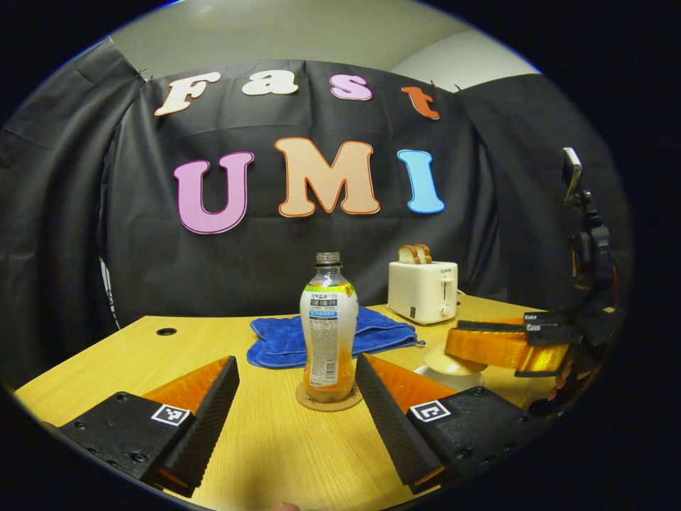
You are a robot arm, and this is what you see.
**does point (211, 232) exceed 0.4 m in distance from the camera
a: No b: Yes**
b

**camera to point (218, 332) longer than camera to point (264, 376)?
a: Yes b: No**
a

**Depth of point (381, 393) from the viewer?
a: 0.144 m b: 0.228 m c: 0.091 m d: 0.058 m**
c

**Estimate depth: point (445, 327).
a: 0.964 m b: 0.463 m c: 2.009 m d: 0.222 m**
b

